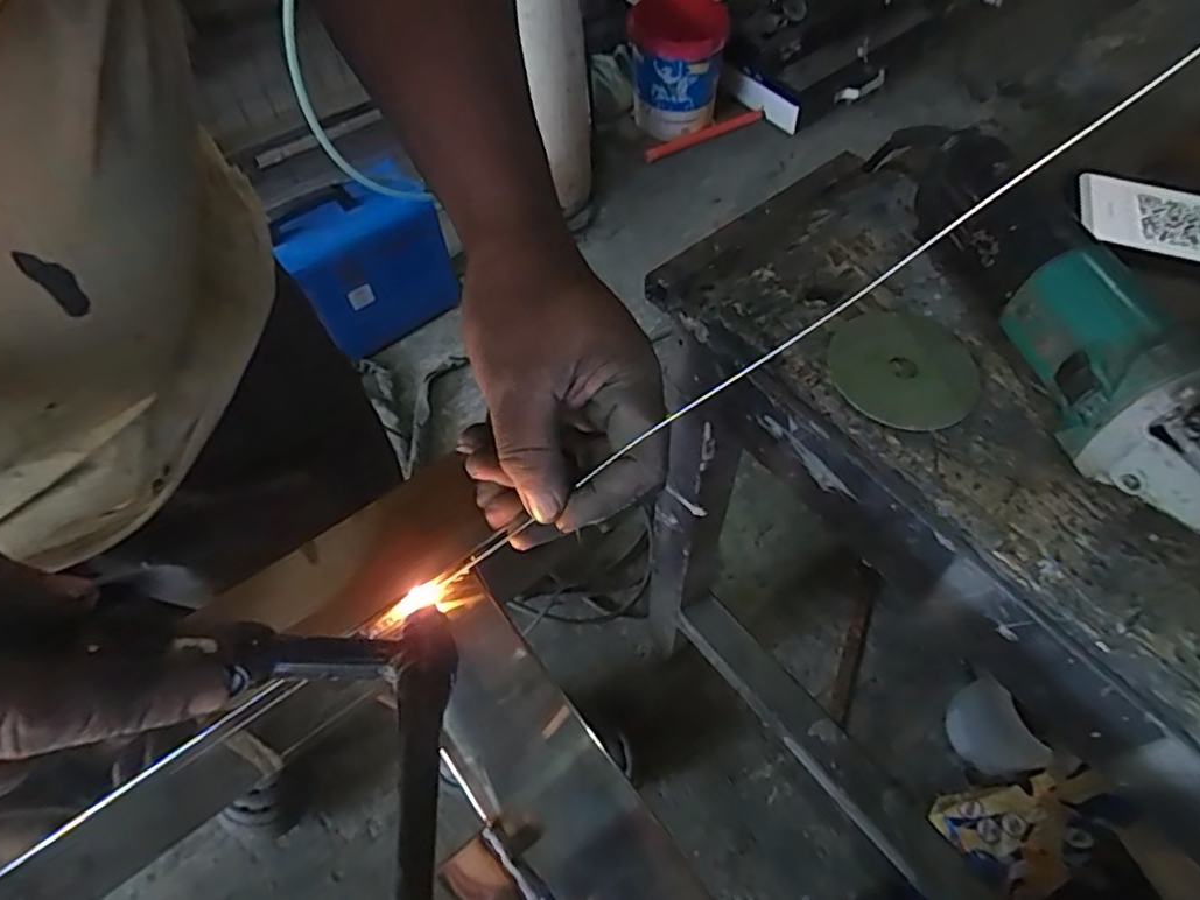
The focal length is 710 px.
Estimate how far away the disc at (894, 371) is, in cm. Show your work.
Edges: (827, 371), (979, 371)
Physical span: about 8.6 cm
Span in pixels = 979 - 827 = 152 px
Distance = focal length * physical span / span in pixels = 710 * 8.6 / 152 = 40.2 cm
